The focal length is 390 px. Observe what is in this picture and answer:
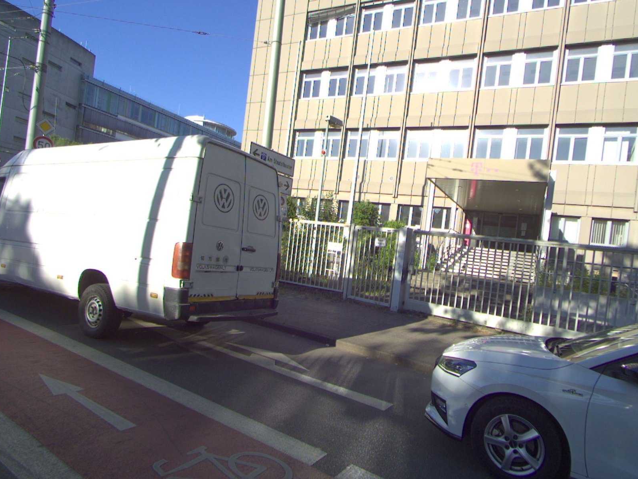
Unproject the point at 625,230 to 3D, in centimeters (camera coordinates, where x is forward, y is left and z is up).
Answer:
(2129, -1727, 46)

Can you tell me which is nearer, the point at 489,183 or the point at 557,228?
the point at 489,183

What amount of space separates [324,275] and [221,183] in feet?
24.3

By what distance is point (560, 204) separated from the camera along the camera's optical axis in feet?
74.4

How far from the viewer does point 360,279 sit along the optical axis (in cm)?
1191

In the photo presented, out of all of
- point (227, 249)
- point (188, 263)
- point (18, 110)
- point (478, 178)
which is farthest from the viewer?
point (18, 110)

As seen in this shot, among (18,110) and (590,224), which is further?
(18,110)

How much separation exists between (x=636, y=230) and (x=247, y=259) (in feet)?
79.0

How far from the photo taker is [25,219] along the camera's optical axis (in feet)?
20.7

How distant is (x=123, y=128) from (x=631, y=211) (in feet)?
228

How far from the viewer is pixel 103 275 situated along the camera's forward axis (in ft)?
17.4

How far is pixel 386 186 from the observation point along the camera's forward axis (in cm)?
2803

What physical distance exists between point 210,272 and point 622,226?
25077 millimetres

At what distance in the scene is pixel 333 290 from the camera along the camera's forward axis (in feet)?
35.1

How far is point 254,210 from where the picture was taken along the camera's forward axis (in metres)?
5.49

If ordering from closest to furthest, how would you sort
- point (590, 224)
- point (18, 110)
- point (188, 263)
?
point (188, 263), point (590, 224), point (18, 110)

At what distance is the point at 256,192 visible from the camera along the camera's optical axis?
551 cm

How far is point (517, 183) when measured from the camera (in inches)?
606

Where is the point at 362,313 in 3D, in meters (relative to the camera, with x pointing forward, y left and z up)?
(9.03, -1.00, -1.64)

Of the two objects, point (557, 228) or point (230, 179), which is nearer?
point (230, 179)

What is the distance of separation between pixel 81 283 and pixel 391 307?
6.50 meters

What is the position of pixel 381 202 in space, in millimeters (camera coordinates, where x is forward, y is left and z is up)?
(28202, -4535, 2569)

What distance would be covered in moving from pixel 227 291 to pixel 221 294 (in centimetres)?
10
